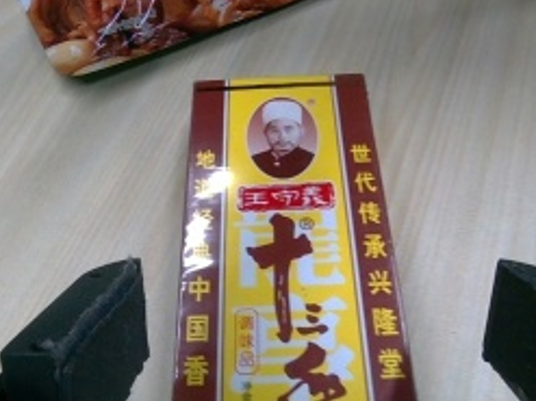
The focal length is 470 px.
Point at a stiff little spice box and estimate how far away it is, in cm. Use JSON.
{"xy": [296, 393], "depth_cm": 11.1}
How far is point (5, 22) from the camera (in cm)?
21.3
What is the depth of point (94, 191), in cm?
16.9
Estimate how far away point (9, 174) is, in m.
0.174
